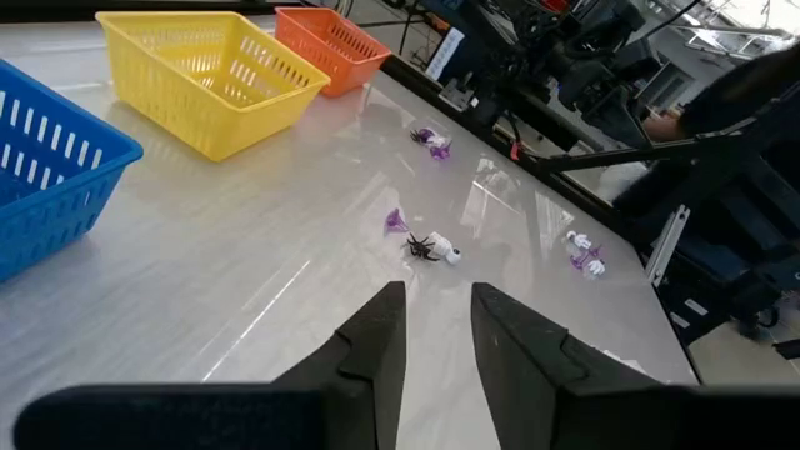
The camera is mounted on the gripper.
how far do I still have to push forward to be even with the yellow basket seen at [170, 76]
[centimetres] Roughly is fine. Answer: Along the tool axis, the yellow basket seen at [170, 76] sits beyond the tool tip by 19 centimetres.
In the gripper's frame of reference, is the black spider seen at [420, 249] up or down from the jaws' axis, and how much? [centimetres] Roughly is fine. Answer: The gripper's vertical error to the black spider seen at [420, 249], expressed in its own frame, is 8 centimetres down.
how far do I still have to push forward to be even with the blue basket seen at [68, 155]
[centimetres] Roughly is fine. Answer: Along the tool axis, the blue basket seen at [68, 155] sits beyond the tool tip by 10 centimetres.
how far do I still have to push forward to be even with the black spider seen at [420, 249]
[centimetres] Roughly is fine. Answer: Along the tool axis, the black spider seen at [420, 249] sits beyond the tool tip by 24 centimetres.
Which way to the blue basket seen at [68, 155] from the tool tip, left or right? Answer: To line up with the blue basket seen at [68, 155], the gripper must shift left.
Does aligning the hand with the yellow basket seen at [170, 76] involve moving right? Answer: no
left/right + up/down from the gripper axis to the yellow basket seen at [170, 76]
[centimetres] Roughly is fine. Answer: In gripper coordinates, pointing the fingers straight at the yellow basket seen at [170, 76] calls for a shift of 16 centimetres to the left and 6 centimetres up.
